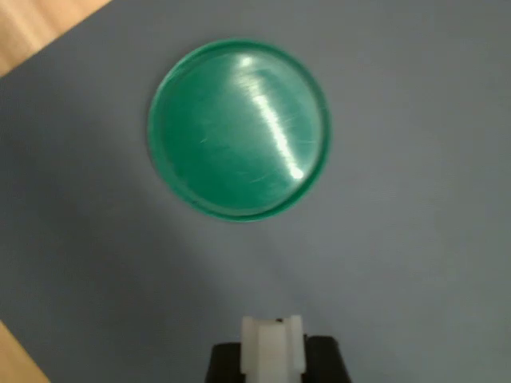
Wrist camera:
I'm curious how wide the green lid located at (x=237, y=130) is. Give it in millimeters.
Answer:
roughly 90 mm
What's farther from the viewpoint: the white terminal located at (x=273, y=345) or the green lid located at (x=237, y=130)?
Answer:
the green lid
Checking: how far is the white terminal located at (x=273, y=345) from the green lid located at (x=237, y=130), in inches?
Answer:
roughly 5.9 in
